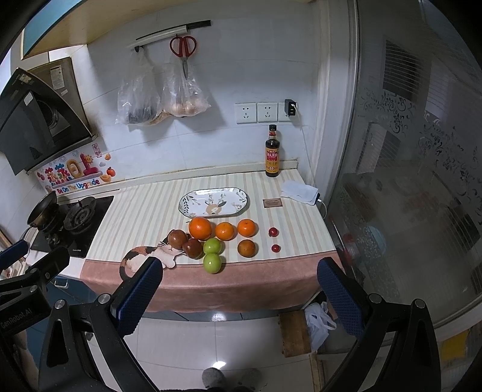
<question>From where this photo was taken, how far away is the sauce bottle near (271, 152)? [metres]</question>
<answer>0.775 m.</answer>
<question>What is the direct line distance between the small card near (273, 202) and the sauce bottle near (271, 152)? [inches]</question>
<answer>8.6 in.</answer>
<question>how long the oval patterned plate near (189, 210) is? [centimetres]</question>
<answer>28.5 cm.</answer>
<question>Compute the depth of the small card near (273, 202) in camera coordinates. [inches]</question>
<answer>29.2 in.</answer>
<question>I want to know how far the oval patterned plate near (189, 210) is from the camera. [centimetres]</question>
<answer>73.5 cm.</answer>
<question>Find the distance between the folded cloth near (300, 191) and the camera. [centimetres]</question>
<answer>74.8 cm.</answer>
